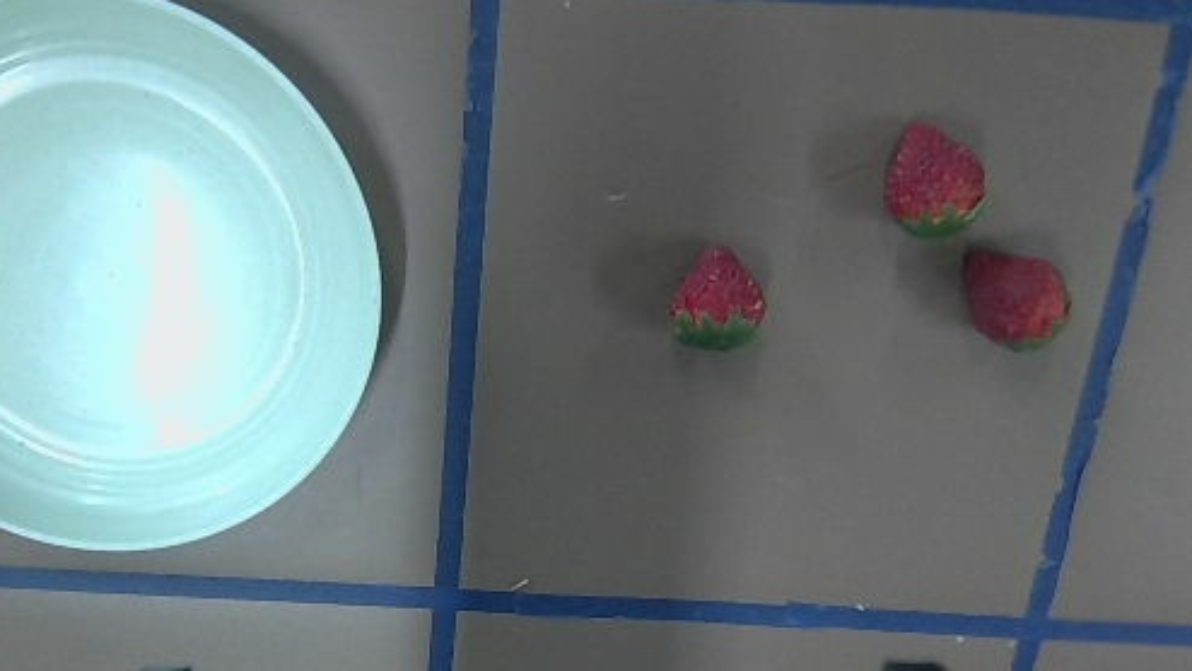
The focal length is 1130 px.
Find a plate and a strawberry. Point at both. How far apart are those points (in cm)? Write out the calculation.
Plate: at (92, 273), depth ~ 40.6 cm
Strawberry: at (935, 179), depth ~ 37.5 cm
Offset in the image plane ~ 29.1 cm
Depth offset = 40.6 - 37.5 = 3.1 cm
Distance = sqrt(offset in the image plane**2 + depth offset**2) = sqrt(29.1**2 + 3.1**2) = 29.3 cm
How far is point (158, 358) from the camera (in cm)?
41.6
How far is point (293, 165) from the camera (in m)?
0.387
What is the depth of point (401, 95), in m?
0.390
